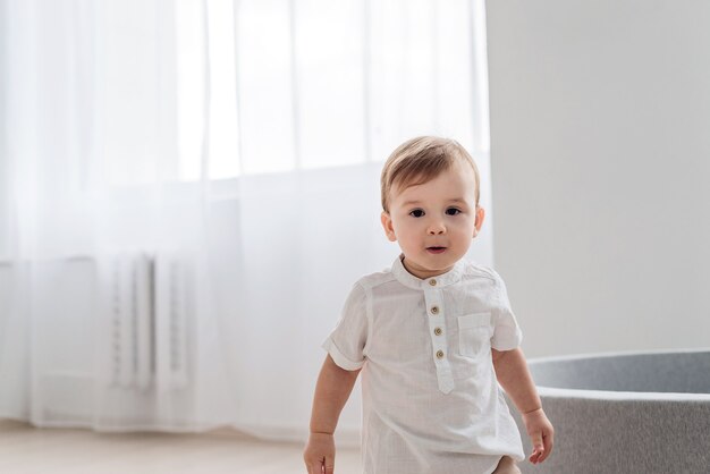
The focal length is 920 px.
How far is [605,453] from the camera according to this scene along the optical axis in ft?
3.81

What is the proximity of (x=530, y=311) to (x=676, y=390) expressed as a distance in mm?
400

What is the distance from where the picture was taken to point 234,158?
305 cm

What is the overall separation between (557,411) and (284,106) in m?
1.81

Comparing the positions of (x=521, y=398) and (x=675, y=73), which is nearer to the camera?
(x=521, y=398)

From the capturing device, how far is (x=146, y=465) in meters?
2.56

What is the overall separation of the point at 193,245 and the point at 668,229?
1.75 meters

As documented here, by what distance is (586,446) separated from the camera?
1181mm

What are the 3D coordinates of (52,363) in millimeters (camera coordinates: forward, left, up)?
(3541, 1160, -485)

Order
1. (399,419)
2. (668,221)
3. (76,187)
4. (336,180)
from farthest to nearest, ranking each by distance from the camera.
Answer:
(76,187) → (336,180) → (668,221) → (399,419)

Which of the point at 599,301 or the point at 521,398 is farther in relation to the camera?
the point at 599,301

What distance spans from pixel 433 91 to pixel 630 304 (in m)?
0.85

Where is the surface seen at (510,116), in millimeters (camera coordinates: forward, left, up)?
(2061, -348, 270)

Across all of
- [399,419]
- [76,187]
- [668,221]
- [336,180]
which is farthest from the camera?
[76,187]

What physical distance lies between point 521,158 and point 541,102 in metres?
0.13

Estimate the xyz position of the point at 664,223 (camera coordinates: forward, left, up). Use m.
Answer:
(1.85, -0.62, 0.03)

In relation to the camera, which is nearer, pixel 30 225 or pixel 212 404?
pixel 212 404

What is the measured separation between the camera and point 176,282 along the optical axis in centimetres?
318

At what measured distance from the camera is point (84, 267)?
137 inches

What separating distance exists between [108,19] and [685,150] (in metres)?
2.28

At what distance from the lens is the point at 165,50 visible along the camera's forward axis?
10.5 feet

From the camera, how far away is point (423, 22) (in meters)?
2.48

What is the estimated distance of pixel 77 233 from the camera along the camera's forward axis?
11.4 ft
